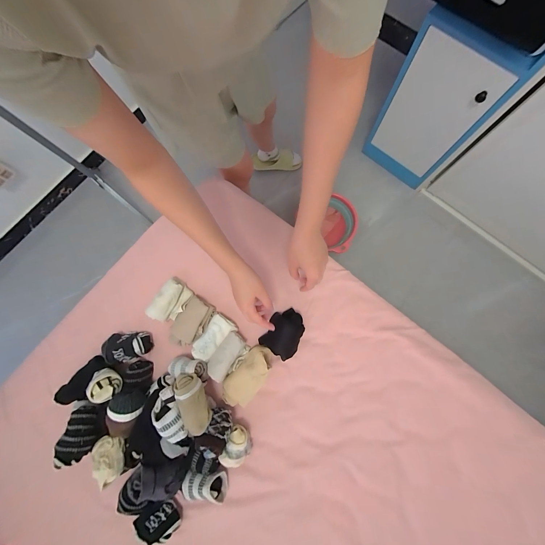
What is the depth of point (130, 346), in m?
0.516
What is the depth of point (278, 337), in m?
0.539
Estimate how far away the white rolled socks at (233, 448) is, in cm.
50.1
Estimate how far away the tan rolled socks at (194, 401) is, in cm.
46.9
